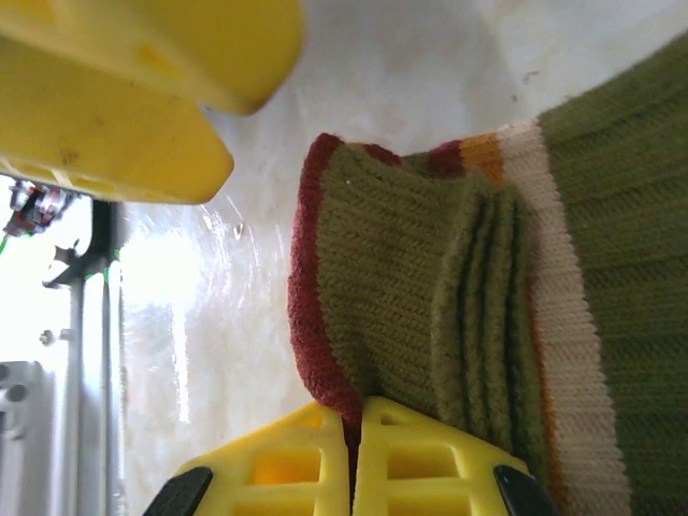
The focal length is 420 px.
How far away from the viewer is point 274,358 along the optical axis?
0.14 meters

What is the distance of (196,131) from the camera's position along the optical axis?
106 millimetres

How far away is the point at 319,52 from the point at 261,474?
0.14 meters

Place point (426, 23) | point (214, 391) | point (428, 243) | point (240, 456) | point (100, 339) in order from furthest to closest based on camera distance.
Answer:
point (100, 339), point (214, 391), point (426, 23), point (428, 243), point (240, 456)

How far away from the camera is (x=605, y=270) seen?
0.260 ft

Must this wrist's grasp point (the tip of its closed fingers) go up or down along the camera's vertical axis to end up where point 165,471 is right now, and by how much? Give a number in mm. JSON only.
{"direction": "down", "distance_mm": 44}

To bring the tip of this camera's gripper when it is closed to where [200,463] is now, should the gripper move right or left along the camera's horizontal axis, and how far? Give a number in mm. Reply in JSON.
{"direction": "left", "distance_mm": 23}

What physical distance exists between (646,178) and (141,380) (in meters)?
0.19

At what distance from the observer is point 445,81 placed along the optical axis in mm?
115

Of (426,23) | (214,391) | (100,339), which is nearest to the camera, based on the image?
(426,23)

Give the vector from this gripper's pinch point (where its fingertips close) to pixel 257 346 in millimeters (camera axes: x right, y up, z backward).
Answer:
(-30, 7, -48)

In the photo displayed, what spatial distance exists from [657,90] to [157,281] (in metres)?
0.18

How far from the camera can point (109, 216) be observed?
0.23 m

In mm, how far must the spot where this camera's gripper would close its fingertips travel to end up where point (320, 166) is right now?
57

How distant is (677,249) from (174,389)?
0.16 meters

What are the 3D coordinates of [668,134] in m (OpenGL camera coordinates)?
(0.059, 0.023, -0.076)

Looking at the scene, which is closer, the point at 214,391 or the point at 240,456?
the point at 240,456

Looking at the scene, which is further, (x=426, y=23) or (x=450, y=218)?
(x=426, y=23)

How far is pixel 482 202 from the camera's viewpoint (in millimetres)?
92

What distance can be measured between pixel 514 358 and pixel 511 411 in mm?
10

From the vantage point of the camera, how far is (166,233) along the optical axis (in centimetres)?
19.0

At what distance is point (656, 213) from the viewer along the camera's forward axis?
0.07 metres

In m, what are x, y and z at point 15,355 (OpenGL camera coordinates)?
(-0.216, -0.061, -0.274)

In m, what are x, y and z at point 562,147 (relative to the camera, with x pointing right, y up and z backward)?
(0.045, 0.024, -0.087)

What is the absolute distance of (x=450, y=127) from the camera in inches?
4.39

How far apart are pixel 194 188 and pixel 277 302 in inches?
1.94
